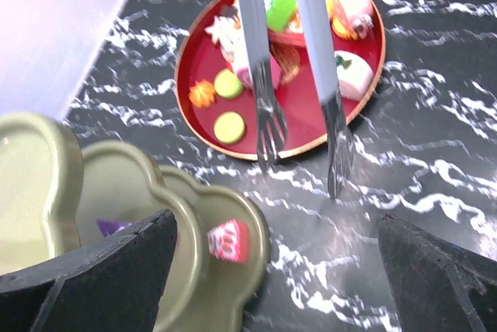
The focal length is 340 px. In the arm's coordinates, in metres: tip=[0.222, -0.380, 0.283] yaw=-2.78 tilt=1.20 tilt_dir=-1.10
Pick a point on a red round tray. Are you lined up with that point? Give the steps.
Red round tray: at (200, 63)
Going straight down, the gripper lands at: (340, 261)
Offset right in the picture ~ -0.201 m
Offset up in the picture ~ 0.304 m
Picture right, in the arm's axes = (cos(yaw), sin(yaw)) = (cos(-2.78), sin(-2.78)) = (-0.935, -0.354)
Picture up, in the arm's axes = (-sin(yaw), cos(yaw)) = (0.354, -0.935)
Move = offset right * picture right + offset up * picture up = -0.201 * (-0.935, -0.354) + 0.304 * (0.354, -0.935) = (0.296, -0.213) m
Target = tip + move = (0.222, -0.380) + (0.296, -0.213) = (0.518, -0.593) m
Length of the move = sqrt(0.296**2 + (-0.213)**2) = 0.365 m
Lined up (within 0.02 m)? 0.365 >= 0.02, so no
